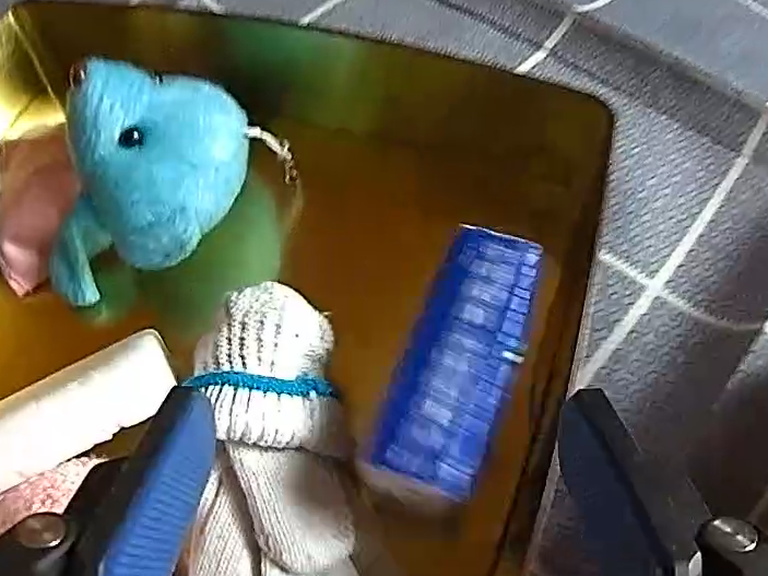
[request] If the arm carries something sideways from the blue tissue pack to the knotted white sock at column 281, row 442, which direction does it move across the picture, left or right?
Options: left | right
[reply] left
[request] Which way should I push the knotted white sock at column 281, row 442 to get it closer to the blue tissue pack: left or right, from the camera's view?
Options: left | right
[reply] right
